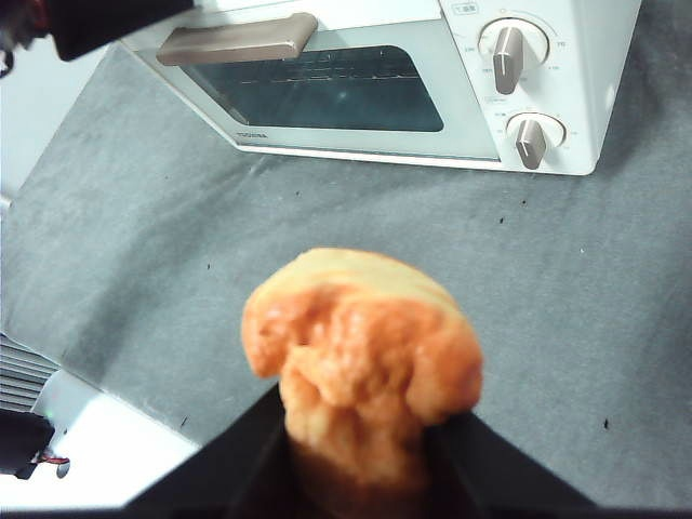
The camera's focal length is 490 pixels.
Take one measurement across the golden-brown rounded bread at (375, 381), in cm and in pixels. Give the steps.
Actual size ≈ 5.1 cm
Edges: (318, 248), (423, 490)
Size in the image = √((423 - 318)² + (490 - 248)²) = 264 px
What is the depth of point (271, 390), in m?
0.103
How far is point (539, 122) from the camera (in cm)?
30.3
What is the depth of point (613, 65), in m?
0.322
